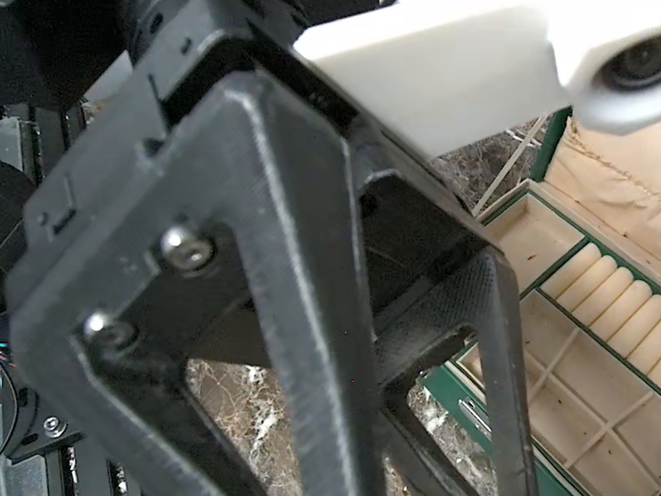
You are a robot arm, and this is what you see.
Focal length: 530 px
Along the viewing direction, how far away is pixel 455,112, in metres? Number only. 0.117
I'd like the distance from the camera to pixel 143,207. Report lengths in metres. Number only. 0.093
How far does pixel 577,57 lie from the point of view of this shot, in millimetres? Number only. 85
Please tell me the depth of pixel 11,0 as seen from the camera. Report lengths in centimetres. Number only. 14.9
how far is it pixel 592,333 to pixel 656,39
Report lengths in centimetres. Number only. 30.1
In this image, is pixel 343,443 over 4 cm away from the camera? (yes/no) Yes.
